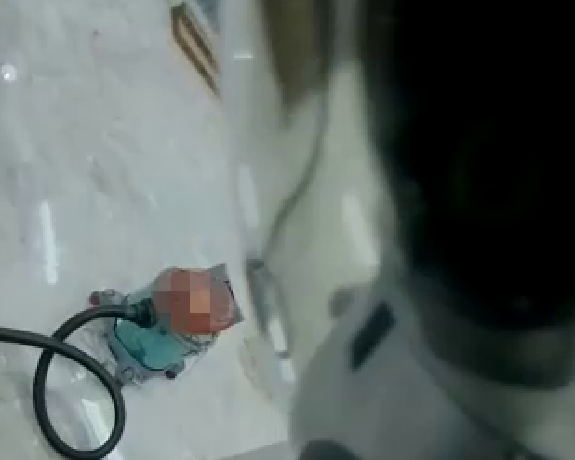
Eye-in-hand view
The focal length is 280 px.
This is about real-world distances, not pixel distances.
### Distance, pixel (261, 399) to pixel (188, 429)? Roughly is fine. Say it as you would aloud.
seventy centimetres

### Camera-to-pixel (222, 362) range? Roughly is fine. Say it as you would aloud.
one hundred fifty-nine centimetres

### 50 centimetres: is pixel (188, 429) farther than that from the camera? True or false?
true

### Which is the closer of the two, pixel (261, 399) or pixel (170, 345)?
pixel (170, 345)

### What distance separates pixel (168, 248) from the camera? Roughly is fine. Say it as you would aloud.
one hundred seventy-two centimetres

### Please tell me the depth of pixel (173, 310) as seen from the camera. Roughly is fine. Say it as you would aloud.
ninety-four centimetres

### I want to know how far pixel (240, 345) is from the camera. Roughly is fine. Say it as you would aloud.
one hundred eighty-eight centimetres

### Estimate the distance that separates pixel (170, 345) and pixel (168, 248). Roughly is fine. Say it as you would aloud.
eighty-three centimetres

